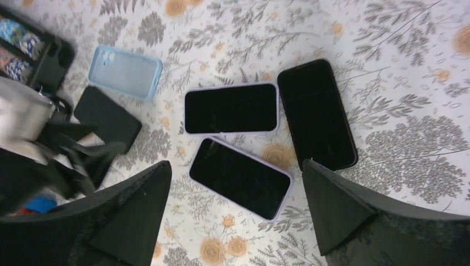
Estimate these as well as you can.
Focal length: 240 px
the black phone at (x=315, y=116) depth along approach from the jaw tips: 5.7 in
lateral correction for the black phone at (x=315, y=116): right
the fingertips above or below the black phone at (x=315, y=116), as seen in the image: below
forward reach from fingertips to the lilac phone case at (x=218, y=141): 5.7 in
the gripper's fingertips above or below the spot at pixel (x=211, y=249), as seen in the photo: above
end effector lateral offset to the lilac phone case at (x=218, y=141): left 1.1 in
